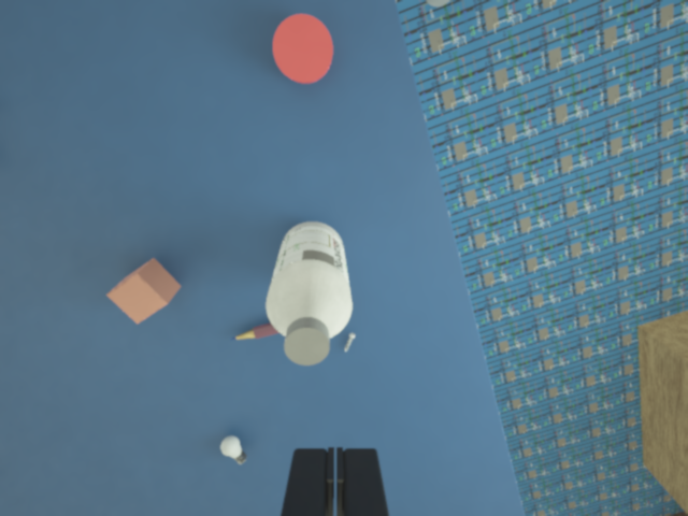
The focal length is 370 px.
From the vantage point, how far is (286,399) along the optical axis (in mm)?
476

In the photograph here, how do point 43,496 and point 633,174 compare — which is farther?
point 633,174

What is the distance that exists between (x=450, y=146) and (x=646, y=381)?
52.55 inches

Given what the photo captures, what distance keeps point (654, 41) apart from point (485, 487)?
1.32 metres

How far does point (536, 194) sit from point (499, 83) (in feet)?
1.27

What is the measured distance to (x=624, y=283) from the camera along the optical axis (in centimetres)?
141.0

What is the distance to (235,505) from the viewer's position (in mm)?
550

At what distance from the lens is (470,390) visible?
1.600ft

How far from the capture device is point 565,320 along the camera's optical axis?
146.3 cm

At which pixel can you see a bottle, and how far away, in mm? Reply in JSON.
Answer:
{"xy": [310, 291], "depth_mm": 266}

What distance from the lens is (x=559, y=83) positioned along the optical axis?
1.12 metres

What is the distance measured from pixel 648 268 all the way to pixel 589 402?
0.66 metres

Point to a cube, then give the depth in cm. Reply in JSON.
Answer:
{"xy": [144, 290], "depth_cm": 36.0}

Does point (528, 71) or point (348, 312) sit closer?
point (348, 312)

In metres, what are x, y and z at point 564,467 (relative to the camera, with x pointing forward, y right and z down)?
(1.801, 1.076, 1.019)

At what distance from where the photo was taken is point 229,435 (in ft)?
1.62

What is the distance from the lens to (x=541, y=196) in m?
1.26

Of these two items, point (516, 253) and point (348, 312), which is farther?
point (516, 253)

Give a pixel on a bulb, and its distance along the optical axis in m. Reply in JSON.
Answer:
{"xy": [233, 449], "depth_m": 0.476}

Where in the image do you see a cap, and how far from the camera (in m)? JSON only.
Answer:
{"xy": [302, 48], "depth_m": 0.301}

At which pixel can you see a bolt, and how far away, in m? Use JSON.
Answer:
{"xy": [349, 341], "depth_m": 0.441}

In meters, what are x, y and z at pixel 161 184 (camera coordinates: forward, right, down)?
(0.362, -0.178, -0.072)
